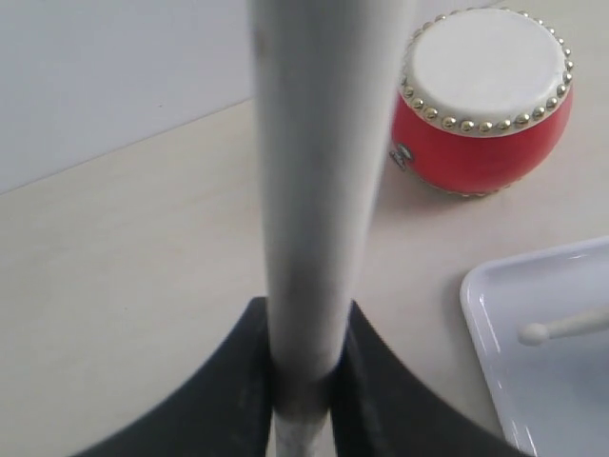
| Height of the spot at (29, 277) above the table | 0.0 cm |
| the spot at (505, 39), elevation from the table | 10.8 cm |
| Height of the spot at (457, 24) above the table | 10.7 cm |
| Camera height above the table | 38.3 cm |
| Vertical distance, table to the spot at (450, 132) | 9.4 cm |
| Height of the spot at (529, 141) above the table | 7.9 cm |
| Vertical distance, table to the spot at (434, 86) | 10.6 cm |
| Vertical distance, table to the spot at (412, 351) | 0.0 cm |
